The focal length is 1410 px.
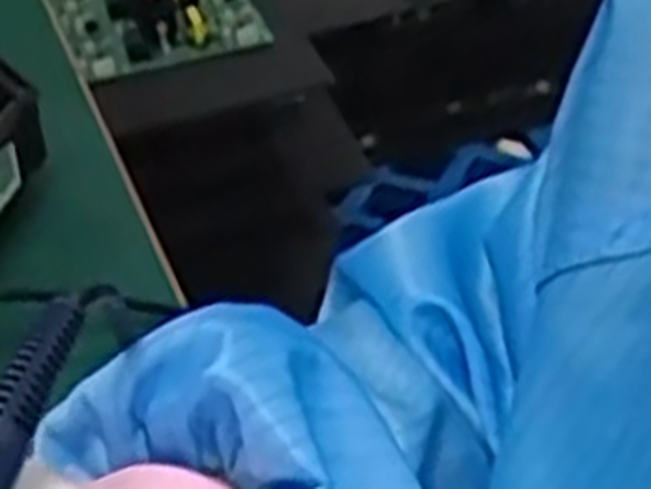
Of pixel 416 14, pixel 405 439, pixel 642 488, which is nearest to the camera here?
pixel 642 488

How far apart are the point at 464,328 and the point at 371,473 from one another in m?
0.078

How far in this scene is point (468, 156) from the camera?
1816mm

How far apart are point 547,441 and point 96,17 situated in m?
0.920

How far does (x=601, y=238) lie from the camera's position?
0.317 meters

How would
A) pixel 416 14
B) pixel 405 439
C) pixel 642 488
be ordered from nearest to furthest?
pixel 642 488 → pixel 405 439 → pixel 416 14

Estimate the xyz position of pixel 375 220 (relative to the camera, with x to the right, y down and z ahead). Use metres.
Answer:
(0.059, -0.030, 1.725)

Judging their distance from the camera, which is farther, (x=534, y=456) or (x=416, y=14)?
(x=416, y=14)

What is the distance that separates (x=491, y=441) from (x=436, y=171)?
1412 millimetres

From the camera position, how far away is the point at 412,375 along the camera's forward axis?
1.255 feet

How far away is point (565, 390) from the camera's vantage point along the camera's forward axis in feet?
1.060

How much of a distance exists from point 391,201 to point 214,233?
2.136 feet

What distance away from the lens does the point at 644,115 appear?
0.316 metres

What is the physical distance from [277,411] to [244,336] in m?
0.023

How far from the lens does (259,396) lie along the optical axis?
0.290 metres

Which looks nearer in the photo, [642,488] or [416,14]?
[642,488]

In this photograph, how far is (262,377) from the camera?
294 mm

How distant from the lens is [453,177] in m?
1.796

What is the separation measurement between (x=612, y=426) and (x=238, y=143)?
0.810 m

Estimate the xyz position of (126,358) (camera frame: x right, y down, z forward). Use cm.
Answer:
(-4.4, 2.5, 30.9)

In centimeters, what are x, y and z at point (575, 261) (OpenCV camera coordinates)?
(5.5, 0.4, 32.2)

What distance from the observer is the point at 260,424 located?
0.944 feet
